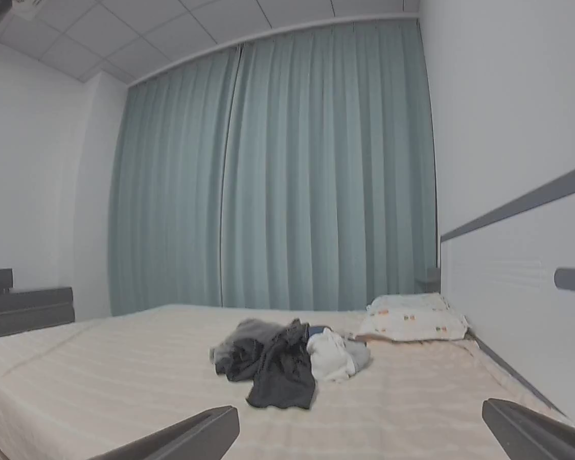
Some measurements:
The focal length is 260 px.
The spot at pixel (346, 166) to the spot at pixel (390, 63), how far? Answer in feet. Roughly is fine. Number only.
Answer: 3
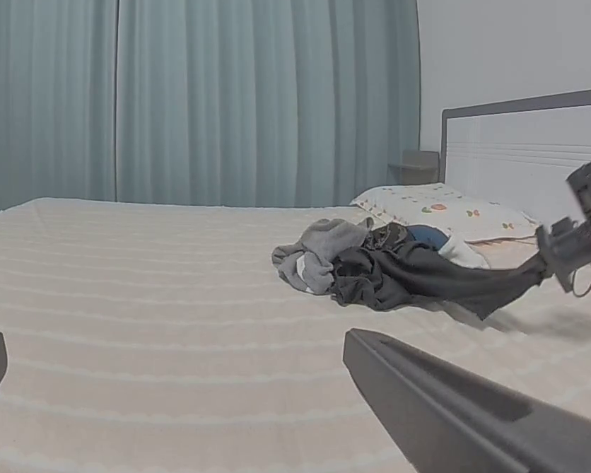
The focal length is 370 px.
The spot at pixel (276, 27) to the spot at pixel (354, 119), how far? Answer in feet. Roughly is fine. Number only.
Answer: 2
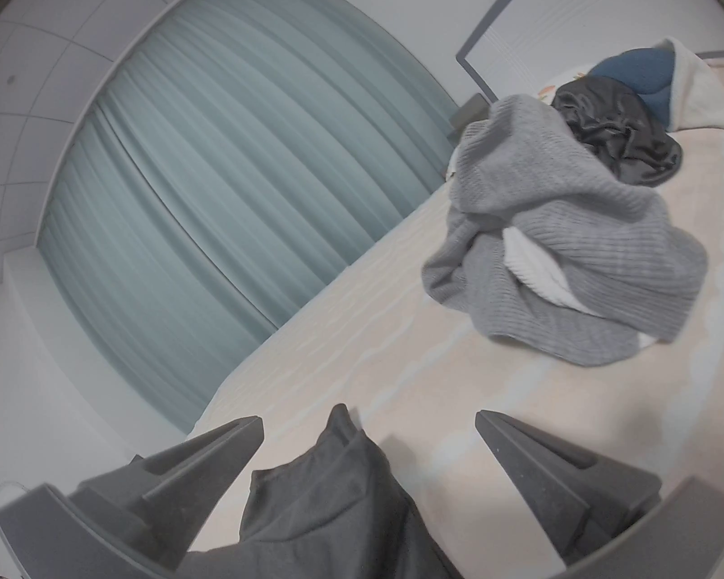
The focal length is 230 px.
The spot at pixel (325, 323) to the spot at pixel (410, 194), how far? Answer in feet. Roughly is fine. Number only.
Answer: 3
